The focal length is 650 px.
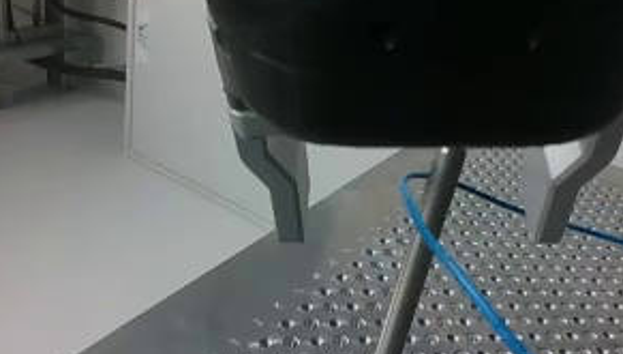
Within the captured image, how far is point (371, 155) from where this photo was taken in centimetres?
138.3

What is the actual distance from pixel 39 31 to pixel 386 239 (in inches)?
68.58

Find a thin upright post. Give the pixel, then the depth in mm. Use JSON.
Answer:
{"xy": [397, 327], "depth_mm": 278}

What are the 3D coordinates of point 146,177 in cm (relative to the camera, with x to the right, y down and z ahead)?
(-42.3, 0.1, 173.2)

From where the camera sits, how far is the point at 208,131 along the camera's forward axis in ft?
5.342

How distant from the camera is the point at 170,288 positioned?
4.518 ft

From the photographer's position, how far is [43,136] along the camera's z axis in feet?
5.981

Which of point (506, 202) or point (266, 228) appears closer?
point (506, 202)

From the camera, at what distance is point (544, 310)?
1.386 feet

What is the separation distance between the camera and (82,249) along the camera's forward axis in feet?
4.726

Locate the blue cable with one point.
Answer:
(484, 312)

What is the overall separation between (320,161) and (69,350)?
62.5 centimetres

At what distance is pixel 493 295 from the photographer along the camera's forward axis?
427 mm

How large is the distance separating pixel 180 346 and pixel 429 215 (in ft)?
0.525

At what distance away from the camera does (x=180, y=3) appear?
5.055 feet

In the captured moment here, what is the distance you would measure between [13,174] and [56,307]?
512mm

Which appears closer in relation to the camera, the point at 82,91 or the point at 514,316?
the point at 514,316

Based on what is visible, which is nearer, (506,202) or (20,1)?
(506,202)

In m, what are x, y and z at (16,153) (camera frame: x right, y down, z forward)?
(-0.743, -0.058, 1.733)
